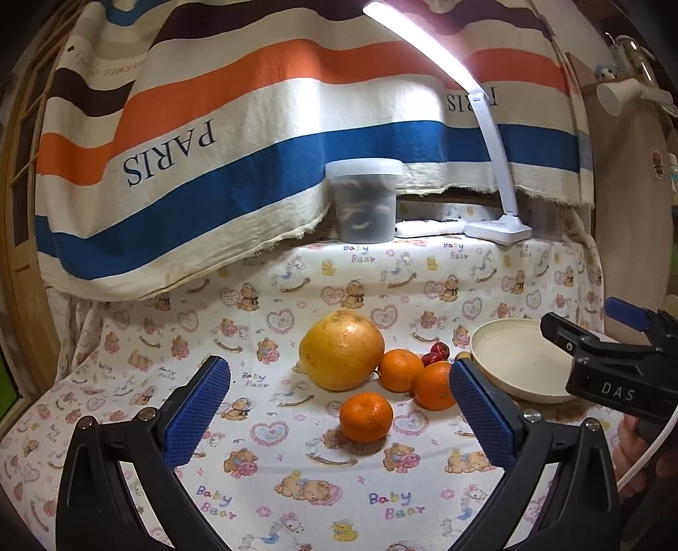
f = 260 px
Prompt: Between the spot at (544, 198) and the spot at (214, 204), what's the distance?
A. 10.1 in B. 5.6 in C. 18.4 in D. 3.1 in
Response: C. 18.4 in

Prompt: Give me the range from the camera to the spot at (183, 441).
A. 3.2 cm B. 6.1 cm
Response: B. 6.1 cm

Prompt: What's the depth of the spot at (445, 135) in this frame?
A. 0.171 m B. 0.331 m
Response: B. 0.331 m

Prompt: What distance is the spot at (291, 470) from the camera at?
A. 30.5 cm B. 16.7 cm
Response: B. 16.7 cm

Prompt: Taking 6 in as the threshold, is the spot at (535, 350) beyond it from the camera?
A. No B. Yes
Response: B. Yes

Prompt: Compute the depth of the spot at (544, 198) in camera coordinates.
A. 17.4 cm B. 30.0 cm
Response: B. 30.0 cm

